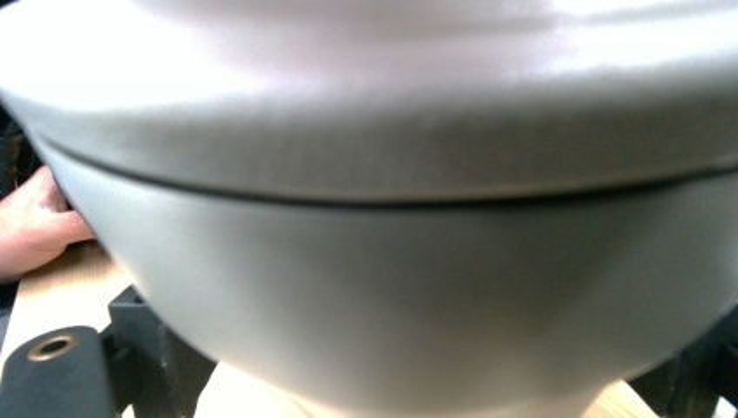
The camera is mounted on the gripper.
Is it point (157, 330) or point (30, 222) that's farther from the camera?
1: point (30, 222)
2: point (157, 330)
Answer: 1: point (30, 222)
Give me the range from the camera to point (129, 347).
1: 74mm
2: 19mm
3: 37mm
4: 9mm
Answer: 1: 74mm
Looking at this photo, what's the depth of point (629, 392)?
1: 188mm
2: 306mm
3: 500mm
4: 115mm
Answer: 1: 188mm
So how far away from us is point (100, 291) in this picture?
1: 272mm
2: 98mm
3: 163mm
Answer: 1: 272mm
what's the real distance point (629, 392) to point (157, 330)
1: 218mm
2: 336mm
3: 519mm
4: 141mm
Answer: 1: 218mm
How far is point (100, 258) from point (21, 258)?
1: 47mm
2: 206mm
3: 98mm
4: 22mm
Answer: 1: 47mm
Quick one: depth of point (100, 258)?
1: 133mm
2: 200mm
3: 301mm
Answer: 3: 301mm
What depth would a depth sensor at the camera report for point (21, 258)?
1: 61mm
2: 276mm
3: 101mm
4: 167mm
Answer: 2: 276mm
